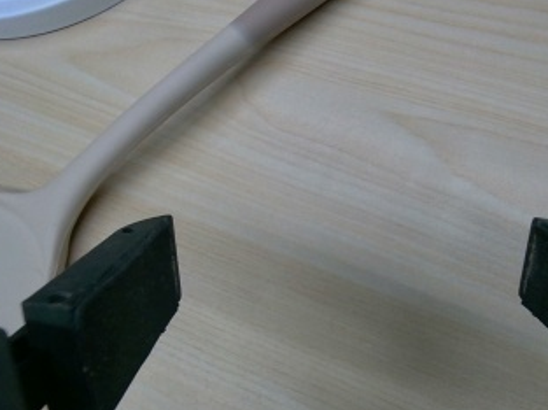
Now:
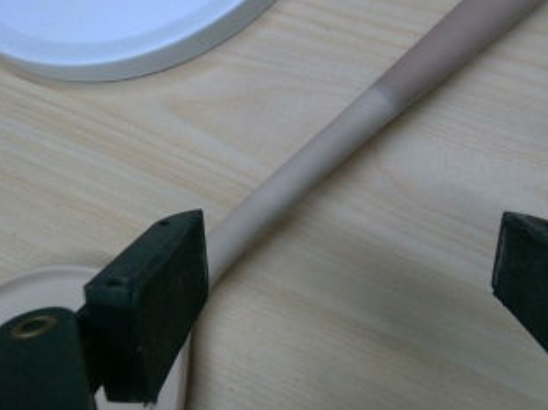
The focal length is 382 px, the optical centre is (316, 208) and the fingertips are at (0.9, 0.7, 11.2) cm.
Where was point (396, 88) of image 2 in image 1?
[250, 26]
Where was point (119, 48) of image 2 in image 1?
[21, 5]
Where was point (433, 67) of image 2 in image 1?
[286, 9]
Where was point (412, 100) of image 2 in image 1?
[267, 38]
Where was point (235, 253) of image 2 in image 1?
[100, 173]
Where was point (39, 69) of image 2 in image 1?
out of view
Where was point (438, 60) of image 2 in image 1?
[291, 3]
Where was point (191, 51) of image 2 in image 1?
[89, 9]
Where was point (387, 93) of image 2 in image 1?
[243, 31]
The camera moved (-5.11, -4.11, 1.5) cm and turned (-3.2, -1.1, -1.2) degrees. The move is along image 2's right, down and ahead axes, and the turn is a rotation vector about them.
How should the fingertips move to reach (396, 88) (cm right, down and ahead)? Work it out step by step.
Match in image 1: (250, 26)
Lens distortion: small
With the camera's turn undone = (250, 26) rotated by (3.2, 1.1, 1.2) degrees = (260, -2)
Shift in x = 260 - 396 = -136 px
Pixels from centre = 260 - 316 = -56 px
Depth = (focal length * move right - pixels from centre * move ahead) / shift = (382 * (-5.11) - (-56) * 1.5) / (-136) = (-1952.02 - (-84)) / (-136) = -1868.02 / (-136) = 13.7 cm
Right of the camera = (x - centre x) * depth / focal length = (396 - 316) * 13.7 / 382 = 2.9 cm
Down from the camera = (y - centre y) * depth / focal length = (88 - 208) * 13.7 / 382 = -4.3 cm
From the fingertips = (right, down, depth) - fingertips = (2.9, -4.3, 13.7) - (0.9, 0.7, 11.2) = (2.0, -5.0, 2.5) cm
If I closed now, would that point be between the fingertips? no
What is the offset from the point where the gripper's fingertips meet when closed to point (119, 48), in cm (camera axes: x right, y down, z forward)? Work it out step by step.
Match in image 1: (21, 5)
Lens distortion: small
With the camera's turn undone = (21, 5) rotated by (3.2, 1.1, 1.2) degrees = (28, -26)
Shift in x = 28 - 119 = -91 px
Pixels from centre = 28 - 316 = -288 px
Depth = (focal length * move right - pixels from centre * move ahead) / shift = (382 * (-5.11) - (-288) * 1.5) / (-91) = (-1952.02 - (-432)) / (-91) = -1520.02 / (-91) = 16.7 cm
Right of the camera = (x - centre x) * depth / focal length = (119 - 316) * 16.7 / 382 = -8.6 cm
Down from the camera = (y - centre y) * depth / focal length = (48 - 208) * 16.7 / 382 = -7.0 cm
From the fingertips = (right, down, depth) - fingertips = (-8.6, -7.0, 16.7) - (0.9, 0.7, 11.2) = (-9.5, -7.7, 5.5) cm
If I closed now, would that point be between the fingertips? no
